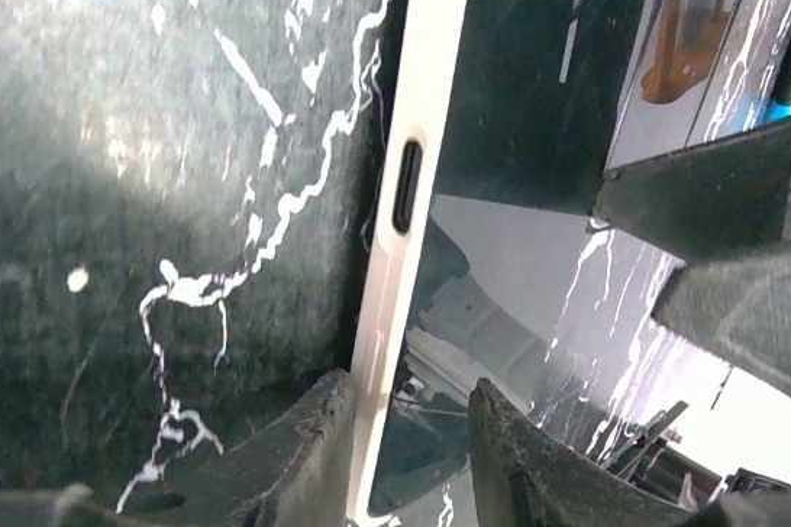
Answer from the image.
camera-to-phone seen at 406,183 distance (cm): 13.4
